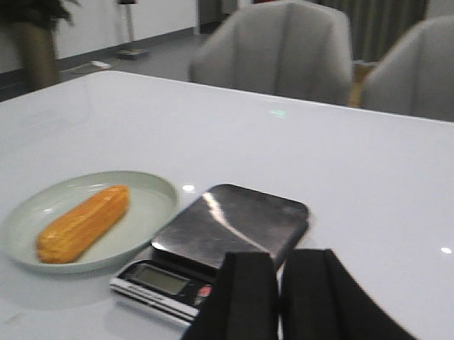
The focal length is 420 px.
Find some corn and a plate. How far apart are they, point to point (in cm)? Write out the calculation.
Corn: pixel (72, 233), depth ≈ 44.8 cm
Plate: pixel (154, 197), depth ≈ 56.4 cm
Gap in the image plane ≈ 6.2 cm
Depth gap = 56.4 − 44.8 = 11.6 cm
Straight-line distance = √(gap in the image plane² + depth gap²) = √(6.2² + 11.6²) = 13.2 cm
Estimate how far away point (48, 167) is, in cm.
66.1
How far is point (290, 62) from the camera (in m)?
1.225
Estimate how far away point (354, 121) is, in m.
0.824
